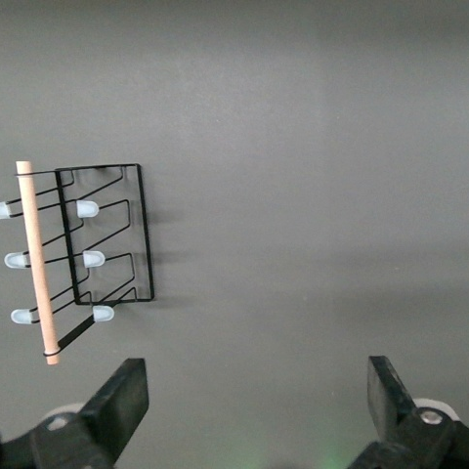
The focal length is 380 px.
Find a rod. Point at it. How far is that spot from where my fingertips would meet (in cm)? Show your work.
Where the fingertips would meet: at (258, 381), depth: about 16.4 cm
Rod: at (23, 166), depth: about 41.9 cm
Forward = object depth - fingertip depth = 41.9 - 16.4 = 25.5 cm
Right of the fingertips: about -27.8 cm
Down from the fingertips: about -14.3 cm
Distance = sqrt(forward^2 + right^2 + down^2) = sqrt(25.5^2 + (-27.8)^2 + (-14.3)^2) = 40.3 cm
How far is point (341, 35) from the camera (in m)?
0.544
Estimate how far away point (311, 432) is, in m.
0.681
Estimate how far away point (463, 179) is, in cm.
58.3
